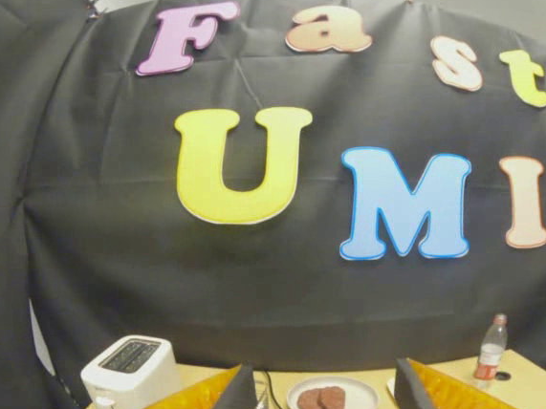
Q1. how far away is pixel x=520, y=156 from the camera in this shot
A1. Estimated at 71.4 cm.

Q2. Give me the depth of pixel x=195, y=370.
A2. The depth is 72.7 cm.

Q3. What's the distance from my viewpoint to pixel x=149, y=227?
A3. 76.3 cm or so.

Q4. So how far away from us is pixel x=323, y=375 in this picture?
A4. Roughly 71.5 cm.

